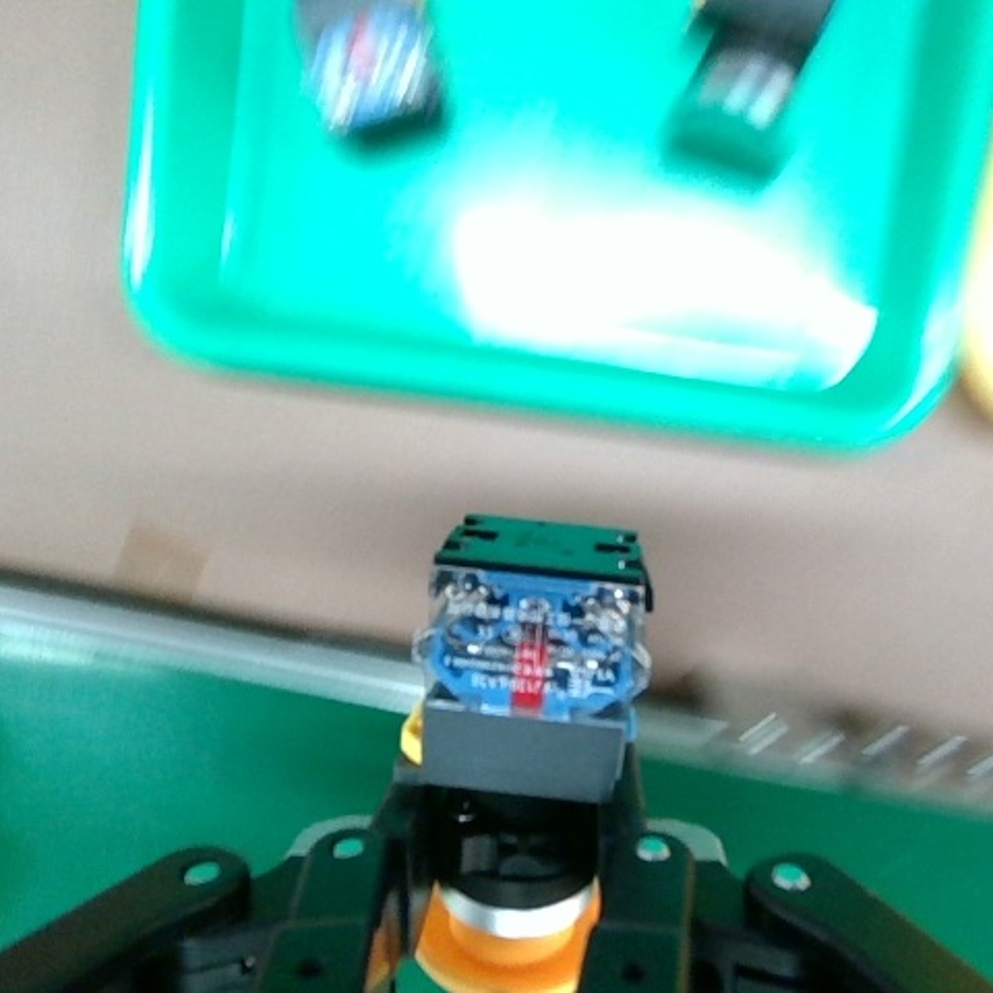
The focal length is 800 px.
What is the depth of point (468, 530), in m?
0.154
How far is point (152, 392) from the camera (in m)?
0.274
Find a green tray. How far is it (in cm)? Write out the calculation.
Position in the image: (534, 257)
Edges: (125, 224), (969, 224)
Size in the image = 969 − 125 = 844 px
Actual size ≈ 25.3 cm
Distance from the camera = focal length × actual size / size in the image = 800 × 25.3 / 844 = 24.0 cm
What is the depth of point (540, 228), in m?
0.259
